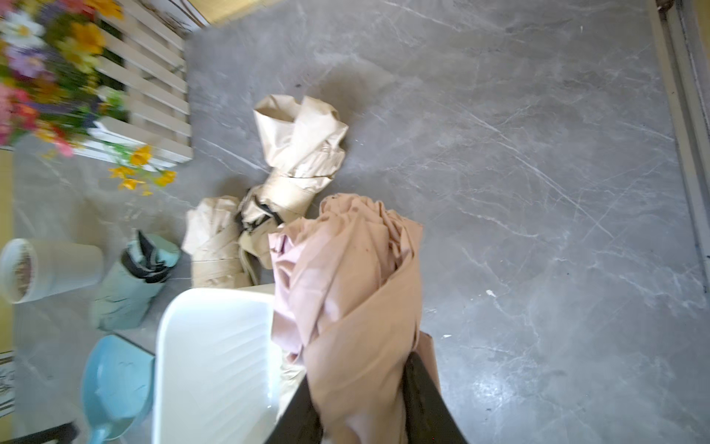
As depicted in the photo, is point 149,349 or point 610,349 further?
point 149,349

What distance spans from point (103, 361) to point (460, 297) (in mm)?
618

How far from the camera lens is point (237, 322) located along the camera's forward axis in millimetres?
284

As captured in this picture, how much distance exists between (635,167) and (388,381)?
0.332m

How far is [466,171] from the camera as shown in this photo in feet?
0.969

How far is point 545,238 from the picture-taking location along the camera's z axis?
0.268 metres

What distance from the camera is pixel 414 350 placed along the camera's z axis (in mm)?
88

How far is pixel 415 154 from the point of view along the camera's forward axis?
12.37 inches

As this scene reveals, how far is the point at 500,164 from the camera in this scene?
28.5 cm

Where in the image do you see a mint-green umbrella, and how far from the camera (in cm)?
(130,280), 37.3 cm

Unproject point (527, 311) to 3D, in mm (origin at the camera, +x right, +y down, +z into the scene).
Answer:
(178, 89, 270)

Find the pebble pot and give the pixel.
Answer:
(37, 269)

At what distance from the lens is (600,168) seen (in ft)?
0.843

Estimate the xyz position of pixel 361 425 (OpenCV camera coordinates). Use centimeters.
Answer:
(0.0, 5.2, 6.9)

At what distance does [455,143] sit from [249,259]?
12.22 inches

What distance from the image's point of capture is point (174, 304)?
22.9 cm

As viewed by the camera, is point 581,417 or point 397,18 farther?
point 397,18

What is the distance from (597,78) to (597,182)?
0.103 m
